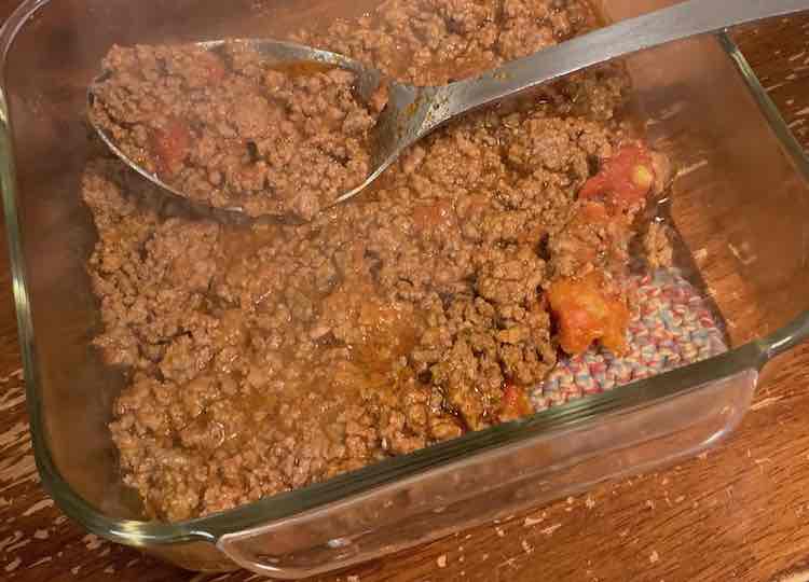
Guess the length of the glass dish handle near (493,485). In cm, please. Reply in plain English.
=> I make the glass dish handle near (493,485) about 14.6 cm.
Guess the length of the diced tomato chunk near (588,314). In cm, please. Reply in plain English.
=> I make the diced tomato chunk near (588,314) about 2.8 cm.
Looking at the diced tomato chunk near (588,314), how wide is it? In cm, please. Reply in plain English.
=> Maybe 2.0 cm.
